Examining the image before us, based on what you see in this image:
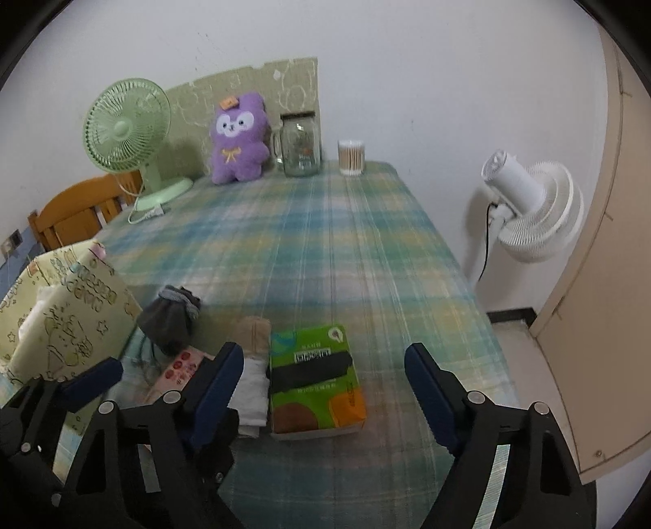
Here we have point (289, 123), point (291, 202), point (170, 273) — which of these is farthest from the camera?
point (289, 123)

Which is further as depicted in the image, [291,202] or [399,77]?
[399,77]

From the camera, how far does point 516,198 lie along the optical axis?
0.422 meters

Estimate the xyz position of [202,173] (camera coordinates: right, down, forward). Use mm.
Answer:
(-337, -297, 592)

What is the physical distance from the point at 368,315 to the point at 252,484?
0.516 ft

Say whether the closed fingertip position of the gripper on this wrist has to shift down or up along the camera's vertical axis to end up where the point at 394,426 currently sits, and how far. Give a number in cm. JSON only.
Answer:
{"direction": "down", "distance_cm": 5.6}

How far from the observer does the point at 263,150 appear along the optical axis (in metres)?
0.492

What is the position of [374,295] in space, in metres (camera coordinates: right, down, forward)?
(0.046, 0.014, 0.225)

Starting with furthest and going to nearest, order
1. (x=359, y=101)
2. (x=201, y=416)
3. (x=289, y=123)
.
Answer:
(x=359, y=101)
(x=289, y=123)
(x=201, y=416)

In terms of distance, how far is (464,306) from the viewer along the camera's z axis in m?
0.206

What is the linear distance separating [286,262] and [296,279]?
0.032m

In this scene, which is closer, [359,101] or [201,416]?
[201,416]

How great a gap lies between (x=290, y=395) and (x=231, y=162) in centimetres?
50.2

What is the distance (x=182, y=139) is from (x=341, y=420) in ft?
2.373

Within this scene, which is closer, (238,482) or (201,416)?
(201,416)

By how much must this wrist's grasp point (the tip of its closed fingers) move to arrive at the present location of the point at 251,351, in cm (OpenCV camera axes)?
(-5.2, 1.3, 3.7)

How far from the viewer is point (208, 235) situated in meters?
0.332

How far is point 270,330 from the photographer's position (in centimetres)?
18.0

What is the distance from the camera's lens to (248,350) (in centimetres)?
16.7

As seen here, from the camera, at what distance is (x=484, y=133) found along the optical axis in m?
0.488

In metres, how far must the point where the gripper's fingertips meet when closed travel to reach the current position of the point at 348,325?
0.074

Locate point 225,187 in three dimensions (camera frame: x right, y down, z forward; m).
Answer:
(-0.215, -0.203, 0.493)

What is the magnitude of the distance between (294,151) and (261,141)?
98mm

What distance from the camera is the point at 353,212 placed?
354 millimetres

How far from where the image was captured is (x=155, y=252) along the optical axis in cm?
31.3

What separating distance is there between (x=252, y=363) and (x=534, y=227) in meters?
0.604

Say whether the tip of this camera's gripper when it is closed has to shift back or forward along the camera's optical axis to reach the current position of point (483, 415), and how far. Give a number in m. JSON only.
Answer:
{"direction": "back", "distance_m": 0.073}
